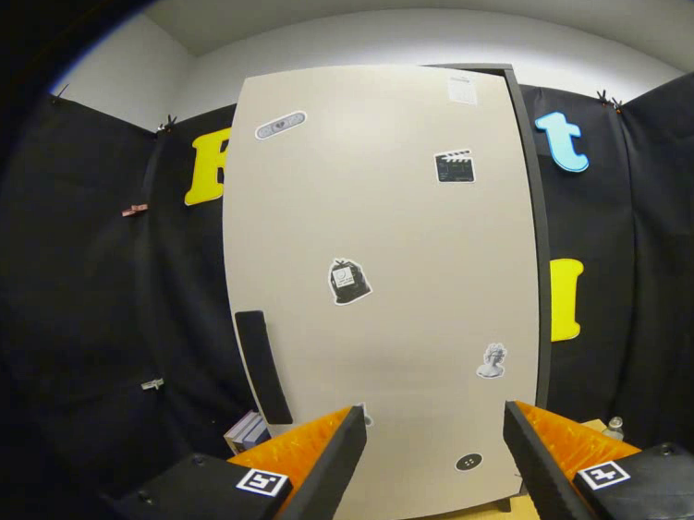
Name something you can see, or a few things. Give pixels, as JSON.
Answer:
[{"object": "shoe cabinet", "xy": [387, 287]}]

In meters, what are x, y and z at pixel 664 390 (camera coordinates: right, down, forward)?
(0.991, 0.490, 0.471)

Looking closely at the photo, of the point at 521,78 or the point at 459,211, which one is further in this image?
the point at 521,78

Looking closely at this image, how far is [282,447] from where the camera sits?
105 mm

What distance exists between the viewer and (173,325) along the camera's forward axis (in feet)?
2.753

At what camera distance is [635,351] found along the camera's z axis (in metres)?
0.652

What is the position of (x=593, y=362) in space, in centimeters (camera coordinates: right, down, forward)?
(81.7, 40.4, 72.1)

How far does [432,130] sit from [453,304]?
226mm

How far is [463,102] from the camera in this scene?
305 millimetres

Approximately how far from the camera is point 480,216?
1.000ft

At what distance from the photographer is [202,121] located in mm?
896

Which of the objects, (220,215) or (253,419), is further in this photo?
(220,215)

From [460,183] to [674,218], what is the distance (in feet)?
2.949

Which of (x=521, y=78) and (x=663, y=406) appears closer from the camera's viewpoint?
(x=663, y=406)

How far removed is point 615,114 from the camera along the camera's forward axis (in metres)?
0.706

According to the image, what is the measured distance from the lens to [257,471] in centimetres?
7.8

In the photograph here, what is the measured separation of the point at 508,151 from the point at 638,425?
1195 mm

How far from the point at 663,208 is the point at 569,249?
41.0 centimetres
